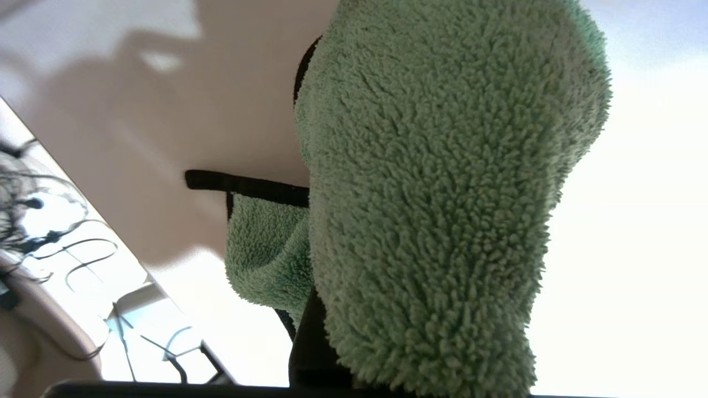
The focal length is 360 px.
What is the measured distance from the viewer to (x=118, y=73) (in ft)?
0.501

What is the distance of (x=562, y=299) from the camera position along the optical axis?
214 millimetres

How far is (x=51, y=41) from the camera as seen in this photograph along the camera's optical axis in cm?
14.7

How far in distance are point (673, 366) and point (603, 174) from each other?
6.47 inches

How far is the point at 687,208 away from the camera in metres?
0.198

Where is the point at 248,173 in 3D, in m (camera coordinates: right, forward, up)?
(-0.051, 0.171, 0.014)

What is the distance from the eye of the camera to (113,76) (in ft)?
0.501

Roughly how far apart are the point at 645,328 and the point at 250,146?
26.6 cm

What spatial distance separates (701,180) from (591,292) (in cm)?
8.3

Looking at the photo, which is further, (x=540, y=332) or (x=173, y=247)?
(x=540, y=332)

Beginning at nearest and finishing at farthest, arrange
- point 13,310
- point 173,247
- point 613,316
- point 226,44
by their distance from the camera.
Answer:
point 226,44 → point 173,247 → point 613,316 → point 13,310

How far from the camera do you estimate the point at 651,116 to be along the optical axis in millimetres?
177

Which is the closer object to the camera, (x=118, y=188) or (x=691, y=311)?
(x=118, y=188)

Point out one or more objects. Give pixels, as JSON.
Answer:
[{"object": "cloth", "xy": [437, 193]}]

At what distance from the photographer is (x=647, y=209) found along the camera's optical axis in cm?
19.6

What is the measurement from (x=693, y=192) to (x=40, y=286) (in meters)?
1.325

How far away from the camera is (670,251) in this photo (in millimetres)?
207

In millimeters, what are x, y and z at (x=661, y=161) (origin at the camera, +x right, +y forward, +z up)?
(161, 186, 22)
